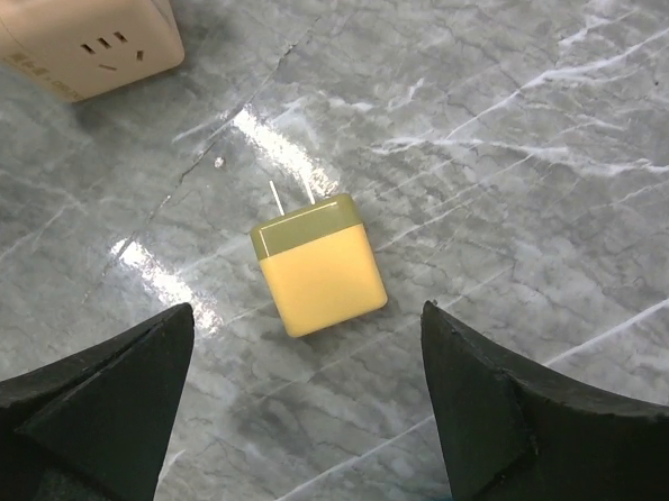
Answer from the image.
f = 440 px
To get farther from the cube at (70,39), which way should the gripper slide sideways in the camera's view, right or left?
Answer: right
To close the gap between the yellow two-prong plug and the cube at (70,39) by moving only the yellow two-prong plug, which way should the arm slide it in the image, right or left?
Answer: left
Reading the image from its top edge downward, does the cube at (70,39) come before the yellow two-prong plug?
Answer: yes
